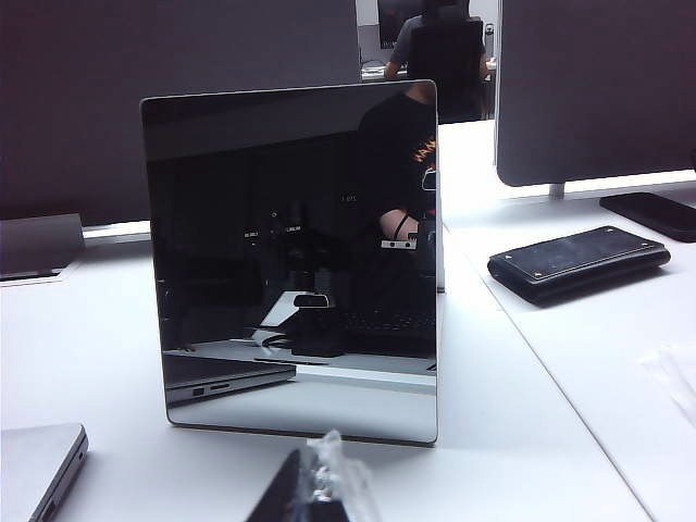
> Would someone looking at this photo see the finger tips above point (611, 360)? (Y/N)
N
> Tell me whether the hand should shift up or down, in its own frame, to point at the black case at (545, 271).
down
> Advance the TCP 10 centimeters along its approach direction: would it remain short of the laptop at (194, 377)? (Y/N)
Y
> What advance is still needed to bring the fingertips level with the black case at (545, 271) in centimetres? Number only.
35.0
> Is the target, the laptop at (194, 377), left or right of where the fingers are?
left
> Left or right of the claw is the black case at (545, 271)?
right
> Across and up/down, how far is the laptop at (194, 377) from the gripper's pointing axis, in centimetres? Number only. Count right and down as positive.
(-10.7, 17.0)
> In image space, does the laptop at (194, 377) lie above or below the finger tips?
above
